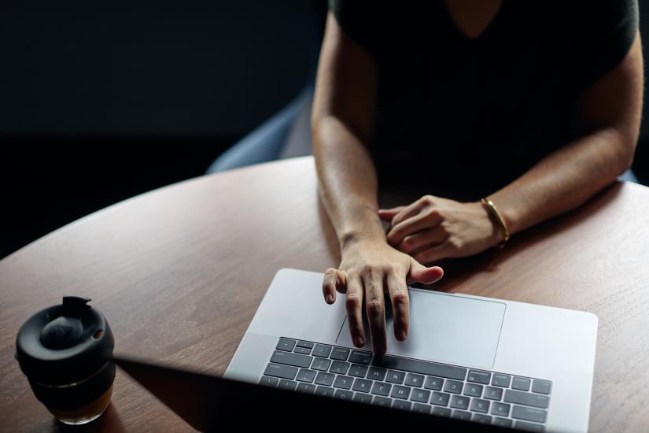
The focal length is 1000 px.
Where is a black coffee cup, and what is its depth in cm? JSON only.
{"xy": [68, 359], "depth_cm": 88.8}
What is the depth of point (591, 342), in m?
1.004
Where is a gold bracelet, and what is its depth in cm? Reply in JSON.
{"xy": [499, 220], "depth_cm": 116.5}
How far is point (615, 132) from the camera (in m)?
1.277
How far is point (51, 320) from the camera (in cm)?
92.1
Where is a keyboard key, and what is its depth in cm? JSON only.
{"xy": [420, 367], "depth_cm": 98.4}
